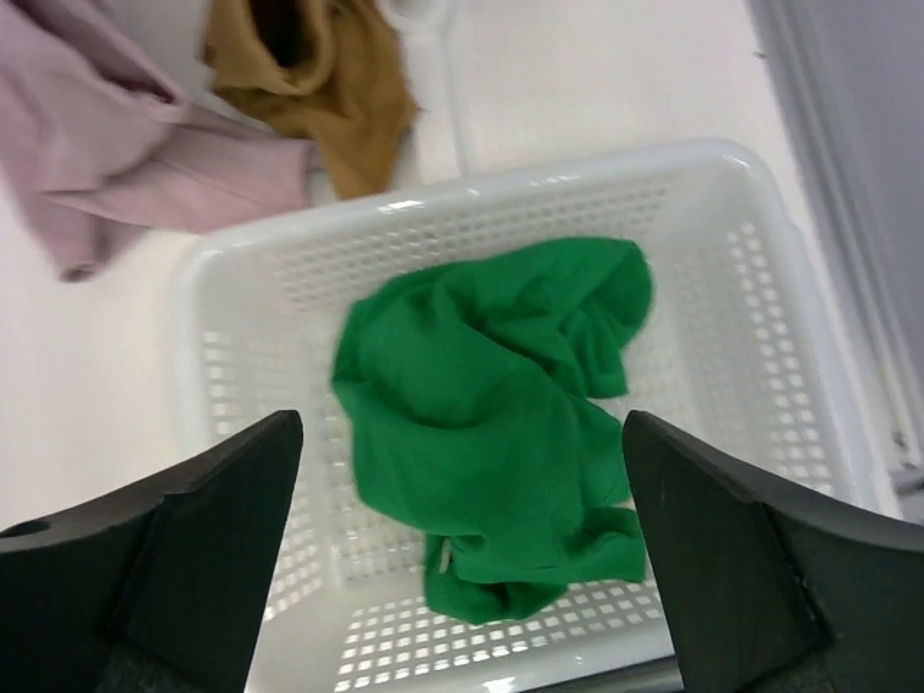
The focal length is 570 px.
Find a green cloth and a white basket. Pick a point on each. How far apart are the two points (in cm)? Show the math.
Green cloth: pixel (469, 367), depth ~ 30.0 cm
White basket: pixel (739, 357), depth ~ 36.0 cm
Gap across the image ~ 17.3 cm
Depth gap = 36.0 - 30.0 = 6.0 cm
Distance = sqrt(gap across the image**2 + depth gap**2) = sqrt(17.3**2 + 6.0**2) = 18.3 cm
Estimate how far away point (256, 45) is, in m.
0.27
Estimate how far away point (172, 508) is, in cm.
8.6
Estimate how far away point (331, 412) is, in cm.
39.5
